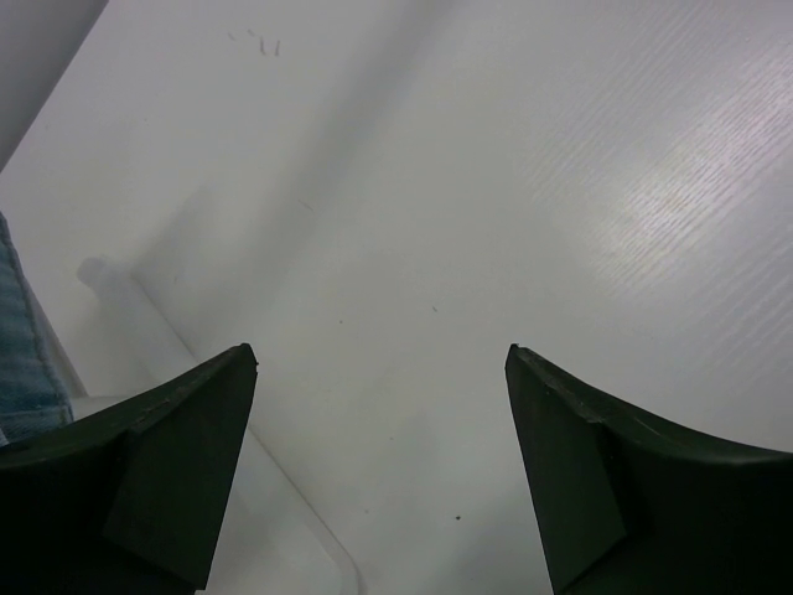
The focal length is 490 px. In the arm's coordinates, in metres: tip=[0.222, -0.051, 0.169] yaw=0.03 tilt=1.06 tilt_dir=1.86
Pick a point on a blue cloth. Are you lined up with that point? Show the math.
Blue cloth: at (34, 399)
Going straight down, the gripper lands at: (503, 358)
Gap right in the picture ~ -0.132 m
Gap up in the picture ~ -0.014 m
Picture right, in the arm's axes = (cos(yaw), sin(yaw)) = (cos(0.03), sin(0.03)) = (1.000, 0.030)
Picture up, in the arm's axes = (-sin(yaw), cos(yaw)) = (-0.030, 1.000)
Move = gap right * picture right + gap up * picture up = -0.132 * (1.000, 0.030) + (-0.014) * (-0.030, 1.000) = (-0.132, -0.018) m
Goal = tip + move = (0.222, -0.051) + (-0.132, -0.018) = (0.090, -0.069) m
Distance to move = sqrt((-0.132)**2 + (-0.018)**2) = 0.133 m
Lined up (within 0.02 m)? 0.133 >= 0.02, so no
